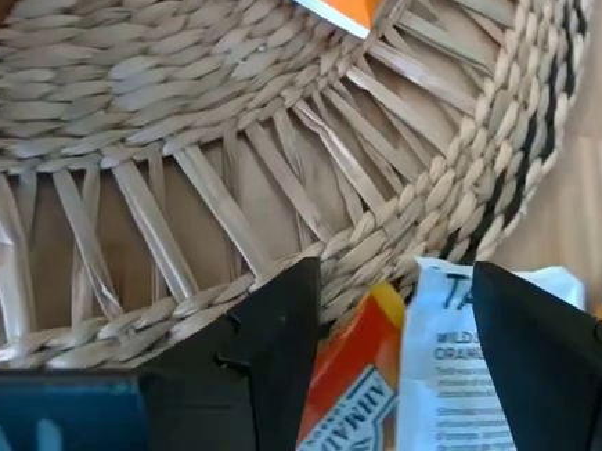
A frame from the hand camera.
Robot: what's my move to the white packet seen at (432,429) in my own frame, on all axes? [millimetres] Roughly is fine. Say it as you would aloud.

Six millimetres right, thirty-two millimetres down, fourteen millimetres back

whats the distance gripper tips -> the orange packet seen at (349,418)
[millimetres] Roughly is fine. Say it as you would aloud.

Thirty-four millimetres

